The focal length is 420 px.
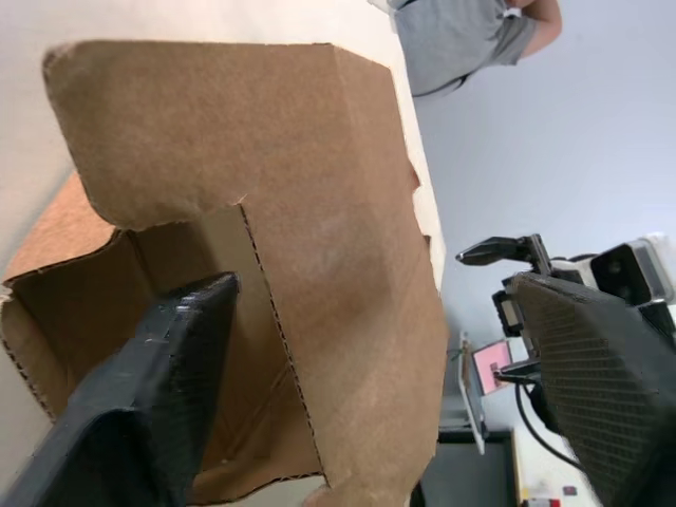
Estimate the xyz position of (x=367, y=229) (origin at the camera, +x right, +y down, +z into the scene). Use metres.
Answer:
(0.007, -0.006, 0.108)

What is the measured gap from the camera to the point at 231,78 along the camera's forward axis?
0.078m

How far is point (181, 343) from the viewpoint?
6.6 centimetres

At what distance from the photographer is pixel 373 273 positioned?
9.4 cm

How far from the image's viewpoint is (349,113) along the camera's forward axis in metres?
0.105

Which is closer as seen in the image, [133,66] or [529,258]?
[133,66]

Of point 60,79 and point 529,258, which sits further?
point 529,258

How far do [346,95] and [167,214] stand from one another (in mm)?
57

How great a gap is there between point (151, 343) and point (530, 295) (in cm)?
8.1

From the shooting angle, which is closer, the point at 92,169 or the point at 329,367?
the point at 92,169

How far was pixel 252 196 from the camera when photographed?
8.2 centimetres

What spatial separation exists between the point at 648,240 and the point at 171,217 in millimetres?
290

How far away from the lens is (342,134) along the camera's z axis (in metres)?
0.104

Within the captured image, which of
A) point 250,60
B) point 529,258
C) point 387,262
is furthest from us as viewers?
point 529,258

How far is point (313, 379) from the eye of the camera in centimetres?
7.9

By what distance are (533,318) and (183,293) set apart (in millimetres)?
77

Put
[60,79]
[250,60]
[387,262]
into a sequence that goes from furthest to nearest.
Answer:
[387,262], [250,60], [60,79]

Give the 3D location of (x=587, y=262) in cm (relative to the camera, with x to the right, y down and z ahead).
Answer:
(17.3, 0.8, 28.7)

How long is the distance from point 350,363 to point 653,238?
257 millimetres

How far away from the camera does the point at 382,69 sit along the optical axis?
5.77 inches

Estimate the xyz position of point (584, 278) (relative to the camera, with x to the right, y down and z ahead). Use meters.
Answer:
(0.167, 0.018, 0.279)

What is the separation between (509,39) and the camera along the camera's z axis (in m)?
0.978
